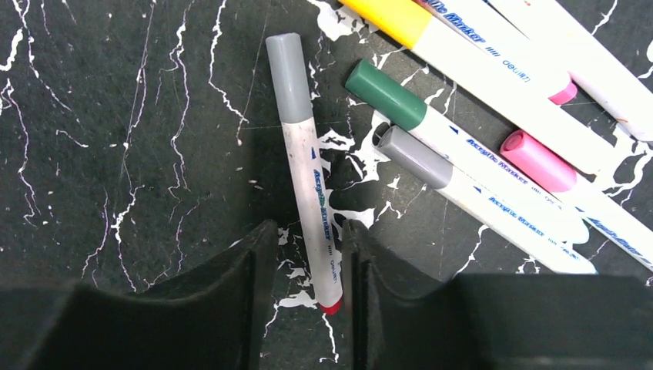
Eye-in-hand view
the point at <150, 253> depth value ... 15.8 centimetres
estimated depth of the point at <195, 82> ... 12.8 centimetres
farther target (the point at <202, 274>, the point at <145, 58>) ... the point at <145, 58>
